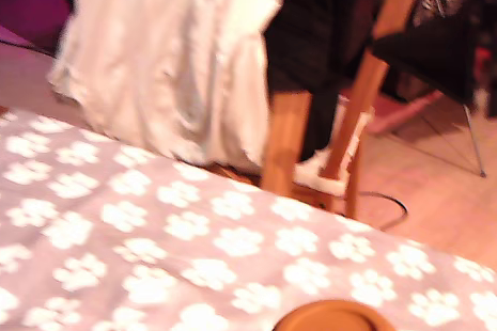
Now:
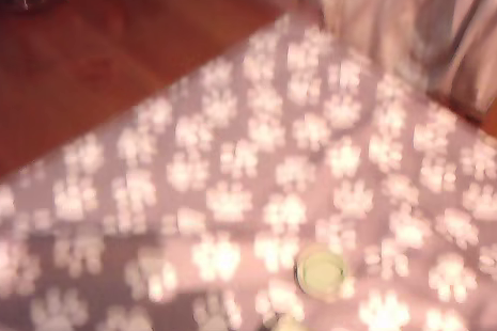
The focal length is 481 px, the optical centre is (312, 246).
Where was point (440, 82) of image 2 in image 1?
[211, 151]
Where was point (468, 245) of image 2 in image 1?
[224, 283]
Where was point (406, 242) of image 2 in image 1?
[146, 299]
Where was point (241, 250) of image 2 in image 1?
out of view
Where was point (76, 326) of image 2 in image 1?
out of view
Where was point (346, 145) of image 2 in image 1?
[73, 220]
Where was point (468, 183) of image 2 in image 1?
[222, 228]
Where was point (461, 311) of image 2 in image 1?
out of view
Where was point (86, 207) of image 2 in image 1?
out of view
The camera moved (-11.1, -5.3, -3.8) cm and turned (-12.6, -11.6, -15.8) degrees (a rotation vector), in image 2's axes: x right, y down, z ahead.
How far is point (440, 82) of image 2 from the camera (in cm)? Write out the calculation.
In image 1: (211, 151)
Lens distortion: small
Corrected for the turn = (211, 151) rotated by (12.6, 11.6, 15.8) degrees = (352, 25)
Parallax in x = 352 − 440 = -88 px
Pixels from centre = 352 − 312 = 40 px
Depth = (focal length × move right − pixels from centre × move ahead) / parallax = (481 × (-11.1) − 40 × (-3.8)) / (-88) = (-5339.1 − (-152)) / (-88) = -5187.1 / (-88) = 58.9 cm
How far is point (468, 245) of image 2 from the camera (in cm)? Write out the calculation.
In image 1: (224, 283)
Lens distortion: small
Corrected for the turn = (224, 283) rotated by (12.6, 11.6, 15.8) degrees = (329, 166)
Parallax in x = 329 − 468 = -139 px
Pixels from centre = 329 − 312 = 17 px
Depth = (focal length × move right − pixels from centre × move ahead) / parallax = (481 × (-11.1) − 17 × (-3.8)) / (-139) = (-5339.1 − (-64.6)) / (-139) = -5274.5 / (-139) = 37.9 cm
